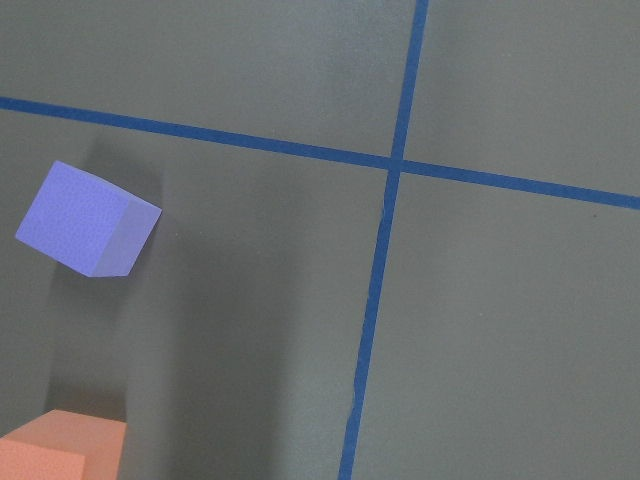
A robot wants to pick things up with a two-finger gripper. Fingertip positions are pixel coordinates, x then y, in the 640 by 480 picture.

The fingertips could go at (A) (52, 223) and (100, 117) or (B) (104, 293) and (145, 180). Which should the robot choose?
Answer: B

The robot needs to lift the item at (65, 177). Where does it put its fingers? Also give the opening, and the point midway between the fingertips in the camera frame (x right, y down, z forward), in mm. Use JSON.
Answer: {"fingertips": [[68, 273], [121, 170]], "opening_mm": 87, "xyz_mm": [-170, -13, 348]}

